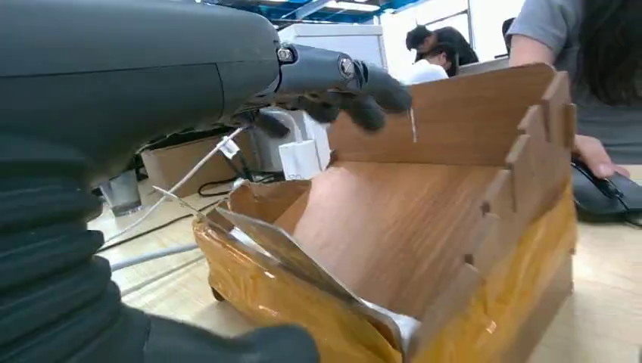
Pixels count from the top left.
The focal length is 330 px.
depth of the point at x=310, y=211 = 0.299 metres.
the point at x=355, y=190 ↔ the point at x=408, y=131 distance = 0.068 metres.
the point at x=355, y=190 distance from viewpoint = 0.292 metres.
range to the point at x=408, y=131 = 0.273 metres.
